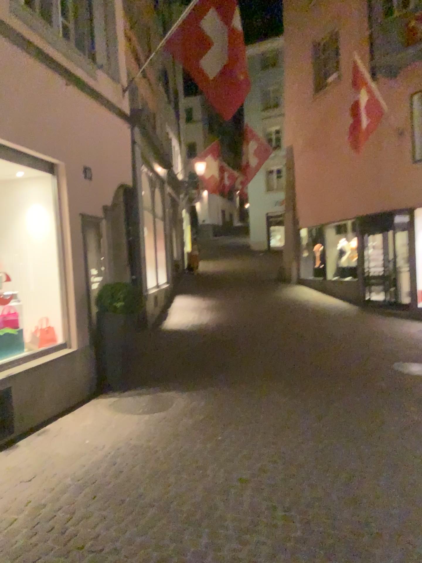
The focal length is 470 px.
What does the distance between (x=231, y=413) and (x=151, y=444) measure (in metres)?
1.01

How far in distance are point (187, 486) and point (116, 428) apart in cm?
115

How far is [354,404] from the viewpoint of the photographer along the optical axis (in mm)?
4984

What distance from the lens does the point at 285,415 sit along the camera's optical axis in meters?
4.61

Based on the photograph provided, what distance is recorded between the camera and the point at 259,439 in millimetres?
4039

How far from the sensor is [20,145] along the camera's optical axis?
4.40m

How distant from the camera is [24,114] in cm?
445

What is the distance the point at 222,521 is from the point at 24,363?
99.2 inches

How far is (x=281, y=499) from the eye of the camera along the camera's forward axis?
312 cm

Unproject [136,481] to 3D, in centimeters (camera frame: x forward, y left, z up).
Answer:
(327, 52, -145)

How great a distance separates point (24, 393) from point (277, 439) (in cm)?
235

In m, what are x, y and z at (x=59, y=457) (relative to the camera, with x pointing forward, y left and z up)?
(3.59, 1.16, -1.40)

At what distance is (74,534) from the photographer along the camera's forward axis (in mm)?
2637

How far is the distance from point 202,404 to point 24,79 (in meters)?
3.64

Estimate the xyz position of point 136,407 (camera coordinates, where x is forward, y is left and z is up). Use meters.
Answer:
(4.72, 0.75, -1.33)

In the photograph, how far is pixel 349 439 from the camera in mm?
4145

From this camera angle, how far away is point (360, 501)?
3.15 meters
